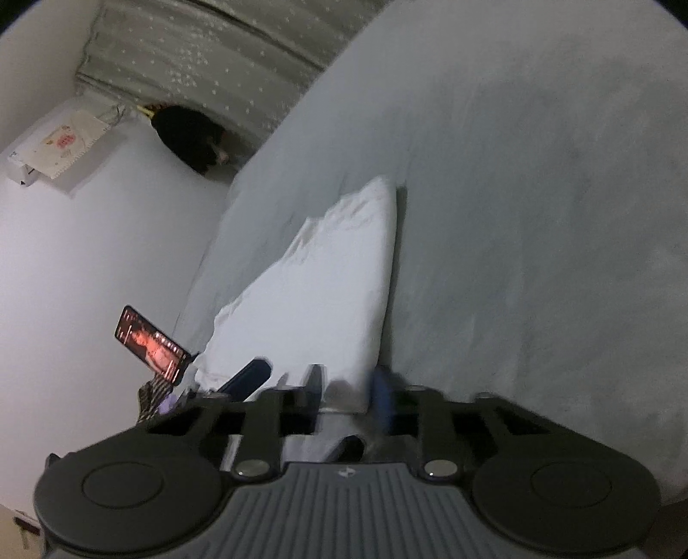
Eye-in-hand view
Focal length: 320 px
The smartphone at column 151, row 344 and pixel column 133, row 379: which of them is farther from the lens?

pixel column 133, row 379

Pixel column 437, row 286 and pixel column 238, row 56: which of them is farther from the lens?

pixel column 238, row 56

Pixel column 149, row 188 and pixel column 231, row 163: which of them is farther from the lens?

pixel column 231, row 163

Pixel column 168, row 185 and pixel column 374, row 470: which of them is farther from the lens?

pixel column 168, row 185

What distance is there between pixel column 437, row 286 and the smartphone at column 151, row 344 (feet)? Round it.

2

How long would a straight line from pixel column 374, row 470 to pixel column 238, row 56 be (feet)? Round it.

9

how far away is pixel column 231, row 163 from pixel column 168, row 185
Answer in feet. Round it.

2

